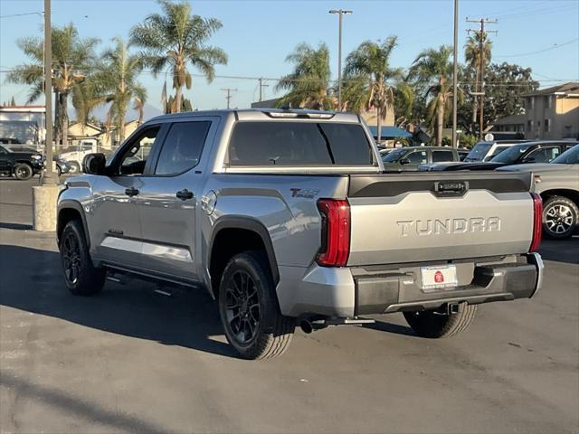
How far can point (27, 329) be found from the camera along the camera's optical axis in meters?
6.75

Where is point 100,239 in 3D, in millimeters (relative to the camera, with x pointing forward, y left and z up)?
(7527, 1989, -234)

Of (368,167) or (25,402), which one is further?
(368,167)

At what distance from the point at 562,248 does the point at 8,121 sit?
5094 centimetres

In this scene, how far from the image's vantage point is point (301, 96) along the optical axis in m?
49.5

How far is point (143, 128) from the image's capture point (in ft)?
23.6

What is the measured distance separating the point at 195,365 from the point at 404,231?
80.5 inches

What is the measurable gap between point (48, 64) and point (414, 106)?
47.7m

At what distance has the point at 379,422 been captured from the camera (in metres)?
4.57

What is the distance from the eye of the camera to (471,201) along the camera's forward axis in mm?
5133

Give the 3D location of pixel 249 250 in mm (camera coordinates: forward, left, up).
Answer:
(5621, 317, -267)

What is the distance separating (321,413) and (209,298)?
3555 mm

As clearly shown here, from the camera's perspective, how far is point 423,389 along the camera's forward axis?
521 cm

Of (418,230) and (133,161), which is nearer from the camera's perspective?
(418,230)

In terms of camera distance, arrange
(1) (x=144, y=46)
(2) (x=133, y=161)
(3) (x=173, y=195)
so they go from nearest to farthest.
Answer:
(3) (x=173, y=195)
(2) (x=133, y=161)
(1) (x=144, y=46)

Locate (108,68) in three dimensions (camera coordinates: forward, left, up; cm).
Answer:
(4925, 1251, 1027)

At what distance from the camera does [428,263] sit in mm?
5027

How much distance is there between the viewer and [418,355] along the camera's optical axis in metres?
6.02

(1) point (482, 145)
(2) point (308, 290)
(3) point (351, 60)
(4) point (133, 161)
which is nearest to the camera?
(2) point (308, 290)

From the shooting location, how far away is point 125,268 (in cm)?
715

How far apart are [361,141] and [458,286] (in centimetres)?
226

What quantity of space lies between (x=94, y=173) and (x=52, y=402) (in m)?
3.15

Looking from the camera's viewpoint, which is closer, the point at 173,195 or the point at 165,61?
the point at 173,195
